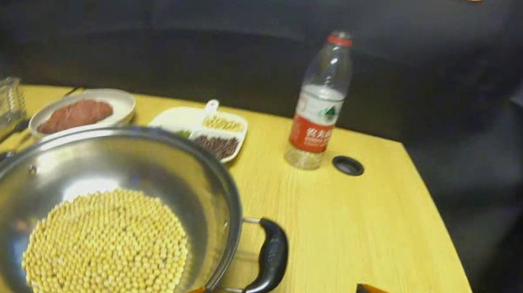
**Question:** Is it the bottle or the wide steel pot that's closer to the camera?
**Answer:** wide steel pot

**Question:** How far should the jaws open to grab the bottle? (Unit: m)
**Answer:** 0.057

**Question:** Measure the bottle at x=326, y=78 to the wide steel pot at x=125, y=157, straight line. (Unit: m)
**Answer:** 0.264

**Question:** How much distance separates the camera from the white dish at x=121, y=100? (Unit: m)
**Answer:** 0.464

